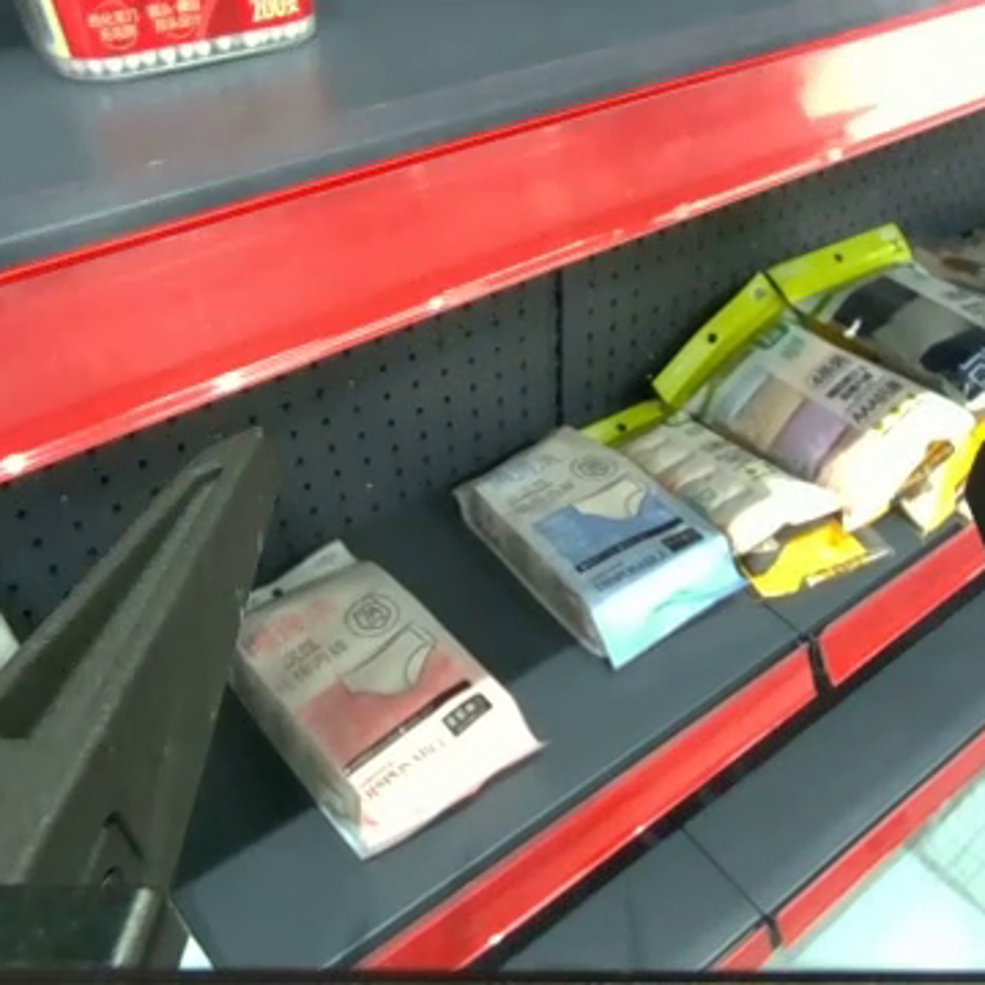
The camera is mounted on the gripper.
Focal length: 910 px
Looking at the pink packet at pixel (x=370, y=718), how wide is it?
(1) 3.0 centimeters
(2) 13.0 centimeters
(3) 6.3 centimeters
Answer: (2) 13.0 centimeters
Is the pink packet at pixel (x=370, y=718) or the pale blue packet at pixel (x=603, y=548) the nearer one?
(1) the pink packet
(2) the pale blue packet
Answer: (1) the pink packet
